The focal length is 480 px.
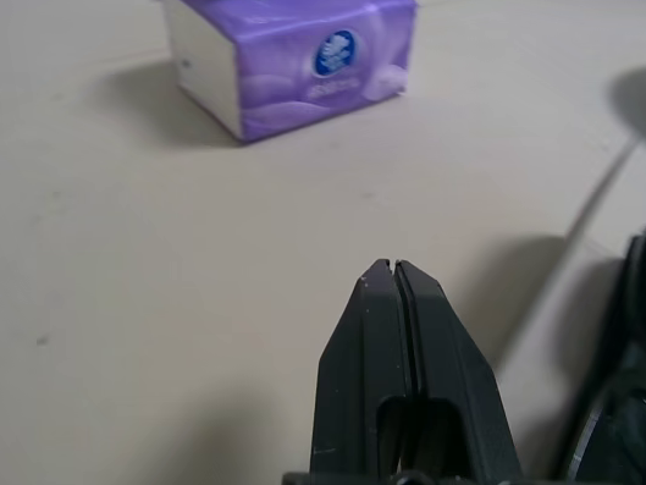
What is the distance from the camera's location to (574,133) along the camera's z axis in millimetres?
291

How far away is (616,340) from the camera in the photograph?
6.11 inches

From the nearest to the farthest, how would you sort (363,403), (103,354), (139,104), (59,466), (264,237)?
(363,403) < (59,466) < (103,354) < (264,237) < (139,104)

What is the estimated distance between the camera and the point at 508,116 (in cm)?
30.4

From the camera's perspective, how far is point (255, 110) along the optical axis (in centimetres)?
25.7

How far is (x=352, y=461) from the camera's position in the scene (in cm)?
6.8

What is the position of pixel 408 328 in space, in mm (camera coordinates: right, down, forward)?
(17, 17, 93)

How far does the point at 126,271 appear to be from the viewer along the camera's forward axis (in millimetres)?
206

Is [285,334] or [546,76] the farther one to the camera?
[546,76]

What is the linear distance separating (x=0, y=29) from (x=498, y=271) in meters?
0.40

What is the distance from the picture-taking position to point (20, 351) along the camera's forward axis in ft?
0.58

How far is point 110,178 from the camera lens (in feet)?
0.82

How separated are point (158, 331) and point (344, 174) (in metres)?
0.13

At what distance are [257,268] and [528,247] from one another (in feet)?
0.41

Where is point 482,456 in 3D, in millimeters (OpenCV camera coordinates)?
(23, 31, 67)

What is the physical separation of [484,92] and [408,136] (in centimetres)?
8.4

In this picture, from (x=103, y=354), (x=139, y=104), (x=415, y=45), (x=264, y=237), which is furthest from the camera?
(x=415, y=45)

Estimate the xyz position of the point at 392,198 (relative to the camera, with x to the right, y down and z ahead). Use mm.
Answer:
(35, -22, 243)

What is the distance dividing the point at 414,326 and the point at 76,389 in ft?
0.43

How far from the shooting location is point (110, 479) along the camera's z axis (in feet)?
0.48

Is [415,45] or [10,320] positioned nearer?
[10,320]

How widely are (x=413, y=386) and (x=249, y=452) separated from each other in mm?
92

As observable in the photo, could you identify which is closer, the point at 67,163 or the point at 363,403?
the point at 363,403
